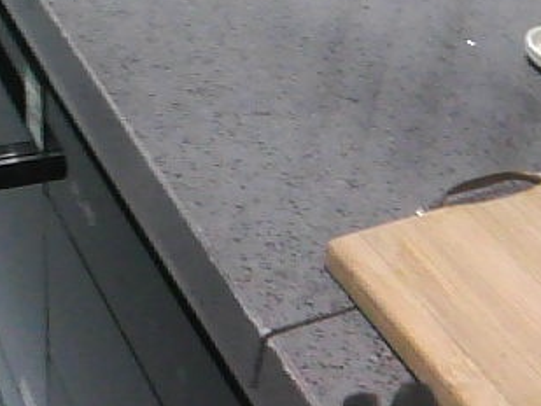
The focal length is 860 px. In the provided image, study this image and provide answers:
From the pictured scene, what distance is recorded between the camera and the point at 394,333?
1.266ft

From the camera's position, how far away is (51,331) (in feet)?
2.88

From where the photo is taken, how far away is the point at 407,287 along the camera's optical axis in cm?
40.0

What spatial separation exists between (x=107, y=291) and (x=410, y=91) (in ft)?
0.87

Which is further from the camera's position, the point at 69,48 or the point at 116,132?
the point at 69,48

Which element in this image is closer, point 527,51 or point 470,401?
point 470,401

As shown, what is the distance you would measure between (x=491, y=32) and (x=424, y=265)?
318 mm

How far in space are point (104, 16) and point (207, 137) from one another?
0.481 feet

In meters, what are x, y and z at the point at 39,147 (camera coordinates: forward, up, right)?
(0.770, 0.047, -0.194)

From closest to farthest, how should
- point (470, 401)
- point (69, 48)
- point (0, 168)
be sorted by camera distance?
1. point (470, 401)
2. point (69, 48)
3. point (0, 168)

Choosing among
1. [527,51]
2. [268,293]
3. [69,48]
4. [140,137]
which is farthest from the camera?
[527,51]

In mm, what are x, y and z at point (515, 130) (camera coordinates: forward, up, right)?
(559, 49, 162)

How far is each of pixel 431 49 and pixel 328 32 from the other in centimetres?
7.7

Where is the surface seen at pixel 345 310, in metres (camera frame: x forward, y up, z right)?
(0.409, -0.051, 0.036)

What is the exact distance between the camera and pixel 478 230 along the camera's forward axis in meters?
0.44

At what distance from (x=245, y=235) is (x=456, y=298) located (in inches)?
4.41

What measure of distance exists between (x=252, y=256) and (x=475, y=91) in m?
0.24

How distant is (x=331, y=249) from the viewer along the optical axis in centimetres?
42.0

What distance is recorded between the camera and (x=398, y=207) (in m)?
0.48

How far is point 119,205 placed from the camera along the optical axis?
575 mm

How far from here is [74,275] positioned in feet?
2.43

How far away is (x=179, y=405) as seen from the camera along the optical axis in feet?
1.79

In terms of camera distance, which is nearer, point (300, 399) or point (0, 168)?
point (300, 399)
